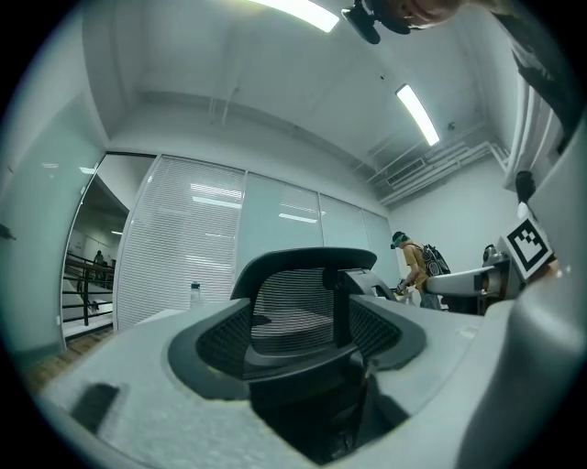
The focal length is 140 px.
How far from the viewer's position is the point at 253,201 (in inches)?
60.13

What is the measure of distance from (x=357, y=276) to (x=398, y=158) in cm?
309.3

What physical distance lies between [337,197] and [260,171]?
4.325 feet

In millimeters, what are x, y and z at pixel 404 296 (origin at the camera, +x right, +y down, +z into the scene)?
(1363, 797, 1402)

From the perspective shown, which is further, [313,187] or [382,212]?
[382,212]

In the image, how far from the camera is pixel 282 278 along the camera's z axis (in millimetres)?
189

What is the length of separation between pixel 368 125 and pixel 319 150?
101.2cm

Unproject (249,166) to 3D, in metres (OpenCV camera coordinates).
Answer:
(-0.605, -0.868, 1.626)

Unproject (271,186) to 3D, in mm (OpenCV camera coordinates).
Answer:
(-310, -607, 1708)

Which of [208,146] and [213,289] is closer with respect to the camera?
[213,289]

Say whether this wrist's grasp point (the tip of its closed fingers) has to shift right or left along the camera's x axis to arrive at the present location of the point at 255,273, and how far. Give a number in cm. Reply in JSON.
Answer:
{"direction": "left", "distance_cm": 6.3}

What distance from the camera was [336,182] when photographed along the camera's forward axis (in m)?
2.381

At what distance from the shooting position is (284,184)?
181.6cm

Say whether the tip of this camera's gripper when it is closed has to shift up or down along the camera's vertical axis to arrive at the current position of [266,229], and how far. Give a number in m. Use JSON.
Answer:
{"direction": "up", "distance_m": 0.099}

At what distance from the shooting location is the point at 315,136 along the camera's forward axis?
2.277 meters

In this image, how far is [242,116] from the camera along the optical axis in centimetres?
181.6

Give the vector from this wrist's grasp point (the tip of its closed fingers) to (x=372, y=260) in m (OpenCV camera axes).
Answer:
(0.155, 0.004, 0.159)

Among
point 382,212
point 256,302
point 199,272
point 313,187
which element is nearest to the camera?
point 256,302

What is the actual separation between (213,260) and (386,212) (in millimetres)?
3642

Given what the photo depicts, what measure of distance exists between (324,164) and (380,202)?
5.671 ft

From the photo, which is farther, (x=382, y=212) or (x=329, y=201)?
(x=382, y=212)

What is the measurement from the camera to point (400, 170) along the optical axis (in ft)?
7.812

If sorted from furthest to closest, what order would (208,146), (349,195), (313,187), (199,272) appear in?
(349,195) → (313,187) → (208,146) → (199,272)

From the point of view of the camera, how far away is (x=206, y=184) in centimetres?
132.2

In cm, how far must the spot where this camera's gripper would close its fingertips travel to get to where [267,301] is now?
9.8

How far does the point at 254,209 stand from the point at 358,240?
169.8 centimetres

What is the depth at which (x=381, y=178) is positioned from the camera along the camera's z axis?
3.040 metres
